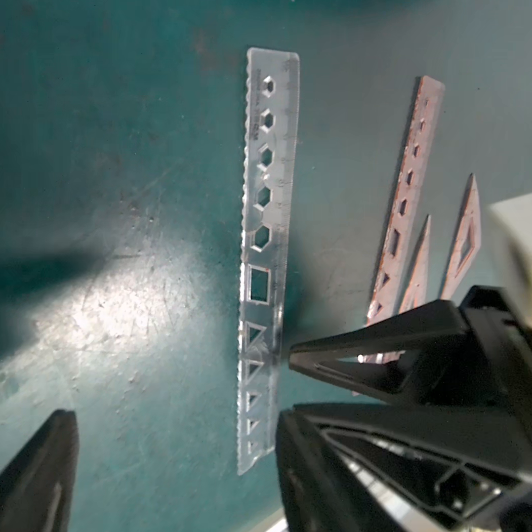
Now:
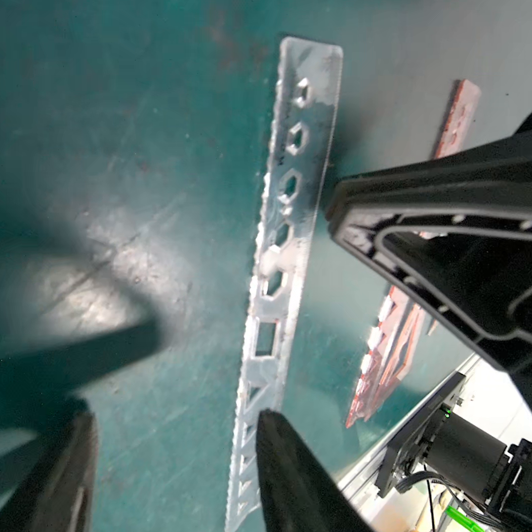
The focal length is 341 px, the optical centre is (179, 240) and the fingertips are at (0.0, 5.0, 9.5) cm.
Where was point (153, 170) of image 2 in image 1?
[160, 140]
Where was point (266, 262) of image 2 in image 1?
[252, 217]
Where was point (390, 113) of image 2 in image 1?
[353, 103]
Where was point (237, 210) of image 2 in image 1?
[225, 172]
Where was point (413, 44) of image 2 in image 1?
[367, 49]
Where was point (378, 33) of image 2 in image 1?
[334, 44]
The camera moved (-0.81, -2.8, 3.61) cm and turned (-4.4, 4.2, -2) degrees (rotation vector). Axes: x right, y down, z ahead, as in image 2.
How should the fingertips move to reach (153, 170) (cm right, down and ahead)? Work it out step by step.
Same point in image 1: (160, 140)
Lens distortion: small
With the camera's turn undone = (160, 140) rotated by (4.4, -4.2, 2) degrees = (138, 109)
Shift in y = 109 - 170 = -61 px
Pixels from centre = 109 - 240 = -131 px
Depth = (focal length * move down - pixels from centre * move ahead) / shift = (341 * (-2.8) - (-131) * 3.61) / (-61) = (-954.8 - (-472.91)) / (-61) = -481.89 / (-61) = 7.9 cm
Right of the camera = (x - centre x) * depth / focal length = (153 - 179) * 7.9 / 341 = -0.6 cm
Down from the camera = (y - centre y) * depth / focal length = (170 - 240) * 7.9 / 341 = -1.6 cm
Offset = (right, down, depth) - fingertips = (-0.6, -1.6, 7.9) - (0.0, 5.0, 9.5) = (-0.6, -6.6, -1.6) cm
Is that point where the fingertips would close? no
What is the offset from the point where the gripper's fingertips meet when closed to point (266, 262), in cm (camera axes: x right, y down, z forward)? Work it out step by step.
Same point in image 1: (252, 217)
Lens distortion: small
With the camera's turn undone = (252, 217) rotated by (4.4, -4.2, 2) degrees = (228, 193)
Shift in y = 193 - 262 = -69 px
Pixels from centre = 193 - 240 = -47 px
Depth = (focal length * move down - pixels from centre * move ahead) / shift = (341 * (-2.8) - (-47) * 3.61) / (-69) = (-954.8 - (-169.67)) / (-69) = -785.13 / (-69) = 11.4 cm
Right of the camera = (x - centre x) * depth / focal length = (266 - 179) * 11.4 / 341 = 2.9 cm
Down from the camera = (y - centre y) * depth / focal length = (262 - 240) * 11.4 / 341 = 0.7 cm
Offset = (right, down, depth) - fingertips = (2.9, 0.7, 11.4) - (0.0, 5.0, 9.5) = (2.9, -4.3, 1.9) cm
Is that point where the fingertips would close? no
